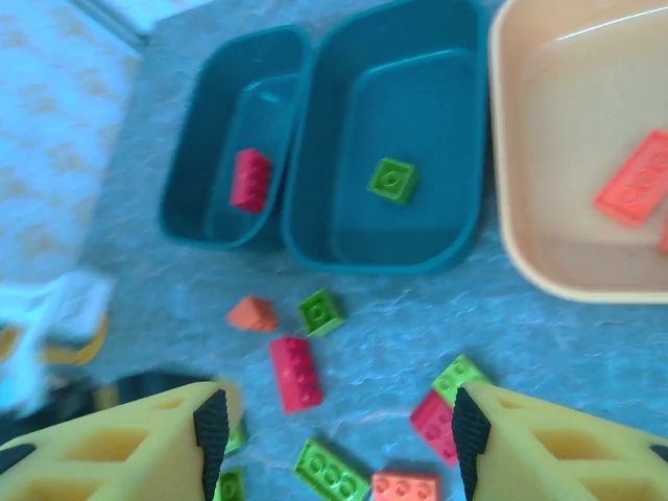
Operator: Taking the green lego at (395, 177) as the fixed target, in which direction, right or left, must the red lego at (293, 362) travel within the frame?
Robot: right
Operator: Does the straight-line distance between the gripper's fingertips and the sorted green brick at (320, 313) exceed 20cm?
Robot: Yep
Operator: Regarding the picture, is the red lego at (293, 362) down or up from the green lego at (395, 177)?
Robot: down
